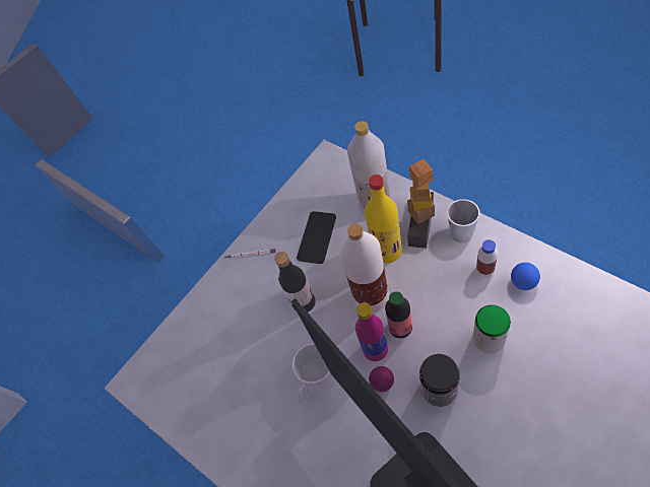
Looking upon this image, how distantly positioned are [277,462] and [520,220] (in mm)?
1428

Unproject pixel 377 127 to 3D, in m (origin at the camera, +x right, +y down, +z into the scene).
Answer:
(0.244, -0.542, 2.545)

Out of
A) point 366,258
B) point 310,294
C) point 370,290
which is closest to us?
point 366,258

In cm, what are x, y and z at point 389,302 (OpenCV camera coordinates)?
(14.0, 12.9, 118.1)

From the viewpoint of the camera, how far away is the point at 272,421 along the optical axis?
1.24 metres

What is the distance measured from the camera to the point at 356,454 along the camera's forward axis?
1.17m

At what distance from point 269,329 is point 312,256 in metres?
0.22

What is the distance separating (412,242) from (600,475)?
2.140ft

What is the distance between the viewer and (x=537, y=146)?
7.643ft

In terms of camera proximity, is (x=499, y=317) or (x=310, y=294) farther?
(x=310, y=294)

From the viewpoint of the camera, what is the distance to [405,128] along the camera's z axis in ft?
8.24

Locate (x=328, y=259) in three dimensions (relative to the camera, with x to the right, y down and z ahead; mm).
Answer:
(10, 41, 1430)

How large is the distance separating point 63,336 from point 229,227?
0.79 meters

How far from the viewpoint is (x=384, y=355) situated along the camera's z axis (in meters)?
1.26

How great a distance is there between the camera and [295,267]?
1.23 m

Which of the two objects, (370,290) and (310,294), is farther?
(310,294)

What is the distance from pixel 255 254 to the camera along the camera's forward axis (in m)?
1.47

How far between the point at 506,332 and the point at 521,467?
0.895ft

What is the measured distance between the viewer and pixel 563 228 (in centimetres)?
210.8

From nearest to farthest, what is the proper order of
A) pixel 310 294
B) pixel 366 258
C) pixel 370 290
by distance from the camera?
pixel 366 258 < pixel 370 290 < pixel 310 294

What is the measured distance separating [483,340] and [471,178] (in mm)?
1268

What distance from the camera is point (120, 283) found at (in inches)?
92.46
